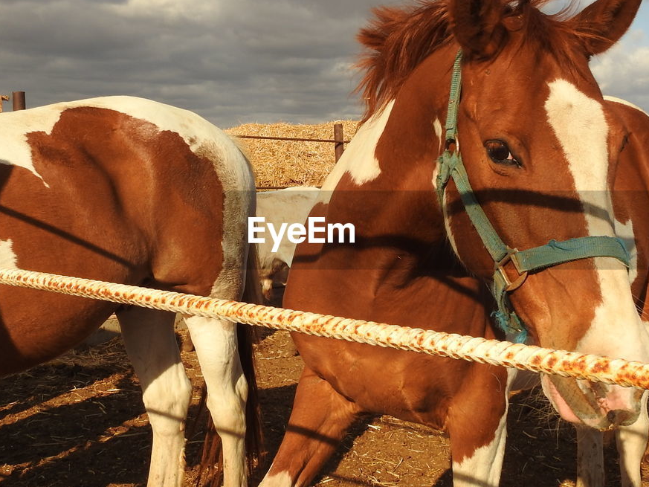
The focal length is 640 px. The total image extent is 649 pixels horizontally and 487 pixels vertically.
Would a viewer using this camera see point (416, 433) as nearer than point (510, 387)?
No

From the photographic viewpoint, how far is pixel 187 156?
10.6 feet

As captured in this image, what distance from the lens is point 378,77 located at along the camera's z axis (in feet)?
6.91

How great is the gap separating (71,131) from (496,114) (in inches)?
87.3

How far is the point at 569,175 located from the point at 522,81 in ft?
0.88

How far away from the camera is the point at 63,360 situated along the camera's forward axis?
6.11 metres

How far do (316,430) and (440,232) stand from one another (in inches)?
32.4

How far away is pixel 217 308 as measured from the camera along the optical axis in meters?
1.19

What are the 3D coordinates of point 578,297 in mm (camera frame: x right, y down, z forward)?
(564, 120, 1392)

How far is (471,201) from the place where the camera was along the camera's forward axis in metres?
1.59

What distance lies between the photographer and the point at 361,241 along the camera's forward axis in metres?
2.07

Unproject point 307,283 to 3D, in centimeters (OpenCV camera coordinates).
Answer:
(-6, 14, 222)

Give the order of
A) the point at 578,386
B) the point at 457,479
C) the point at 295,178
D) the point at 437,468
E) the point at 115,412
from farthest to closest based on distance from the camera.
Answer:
the point at 295,178 → the point at 115,412 → the point at 437,468 → the point at 457,479 → the point at 578,386

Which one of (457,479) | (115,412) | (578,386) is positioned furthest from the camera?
(115,412)

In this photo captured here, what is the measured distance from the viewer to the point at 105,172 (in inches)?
119

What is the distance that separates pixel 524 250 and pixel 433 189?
0.40m

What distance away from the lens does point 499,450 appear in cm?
214

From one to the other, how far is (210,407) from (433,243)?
1.70m

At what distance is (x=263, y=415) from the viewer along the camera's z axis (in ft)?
16.2

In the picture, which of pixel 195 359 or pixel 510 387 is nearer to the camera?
pixel 510 387

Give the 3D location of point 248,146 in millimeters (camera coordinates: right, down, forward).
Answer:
(-1795, -2328, 15388)

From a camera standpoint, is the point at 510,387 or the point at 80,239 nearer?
the point at 510,387

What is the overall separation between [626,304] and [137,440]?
388 cm
